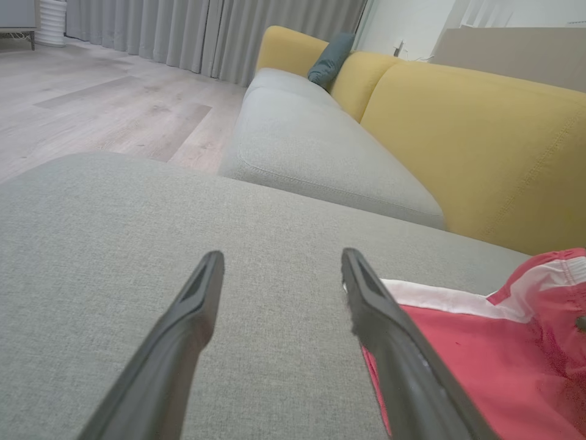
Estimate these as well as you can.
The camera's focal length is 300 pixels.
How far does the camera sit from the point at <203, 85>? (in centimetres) approximately 291.5 cm
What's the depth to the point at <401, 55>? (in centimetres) approximately 207.4 cm
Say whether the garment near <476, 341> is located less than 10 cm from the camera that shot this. no
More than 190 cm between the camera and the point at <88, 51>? yes
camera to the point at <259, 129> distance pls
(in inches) approximately 32.0 in
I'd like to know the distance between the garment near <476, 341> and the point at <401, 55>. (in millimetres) approximately 2255 mm
